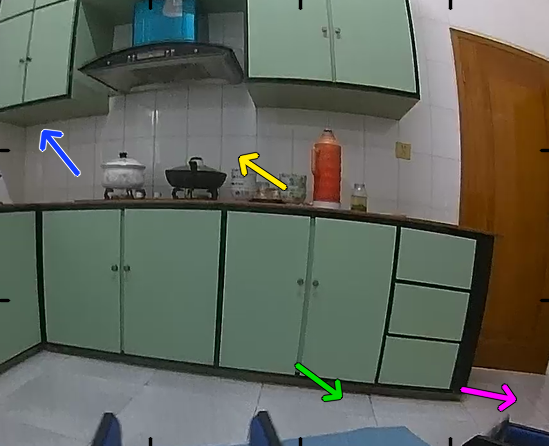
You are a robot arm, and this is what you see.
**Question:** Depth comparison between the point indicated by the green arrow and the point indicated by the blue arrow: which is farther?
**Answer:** point indicated by the blue arrow

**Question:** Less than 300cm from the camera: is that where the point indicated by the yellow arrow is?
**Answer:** Yes.

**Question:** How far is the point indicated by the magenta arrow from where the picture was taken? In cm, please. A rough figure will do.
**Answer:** 168

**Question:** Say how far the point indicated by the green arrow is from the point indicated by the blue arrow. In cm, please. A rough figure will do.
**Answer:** 234

